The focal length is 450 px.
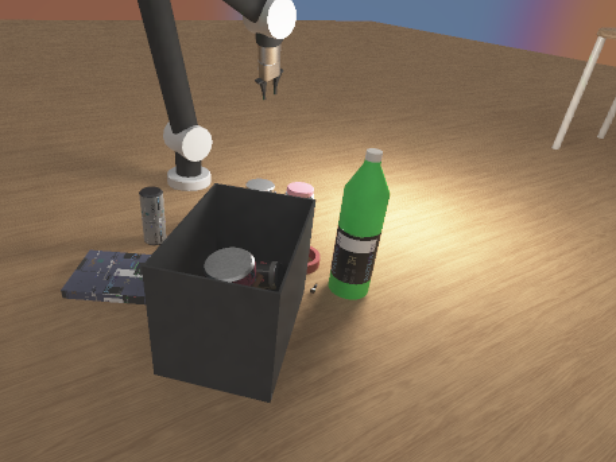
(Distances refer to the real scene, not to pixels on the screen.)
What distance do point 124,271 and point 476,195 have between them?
110.8 cm

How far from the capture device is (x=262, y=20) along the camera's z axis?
1185mm

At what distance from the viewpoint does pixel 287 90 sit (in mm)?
2507

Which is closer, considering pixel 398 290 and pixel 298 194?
pixel 398 290

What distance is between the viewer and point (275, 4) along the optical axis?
1167 mm

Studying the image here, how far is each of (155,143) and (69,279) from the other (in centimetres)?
87.4

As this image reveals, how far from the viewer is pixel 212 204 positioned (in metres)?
0.855

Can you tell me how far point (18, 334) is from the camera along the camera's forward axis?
2.461 feet

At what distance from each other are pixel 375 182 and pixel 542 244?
0.664 metres

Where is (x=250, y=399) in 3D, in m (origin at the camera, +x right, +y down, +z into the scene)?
(-0.092, 0.269, 0.695)

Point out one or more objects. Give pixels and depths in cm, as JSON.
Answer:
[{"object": "can", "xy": [152, 216], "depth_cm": 100.1}, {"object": "bottle", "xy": [359, 228], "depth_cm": 86.4}, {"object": "book", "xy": [108, 278], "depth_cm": 88.6}]

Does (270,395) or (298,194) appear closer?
(270,395)

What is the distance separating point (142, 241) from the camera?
1052mm

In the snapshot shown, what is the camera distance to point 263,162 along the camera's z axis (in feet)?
5.143

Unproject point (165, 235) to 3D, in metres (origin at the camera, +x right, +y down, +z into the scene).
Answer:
(-0.345, 0.010, 1.051)

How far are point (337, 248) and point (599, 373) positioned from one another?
0.520m

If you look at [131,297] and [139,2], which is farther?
[139,2]

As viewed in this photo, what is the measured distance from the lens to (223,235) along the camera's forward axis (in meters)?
0.914
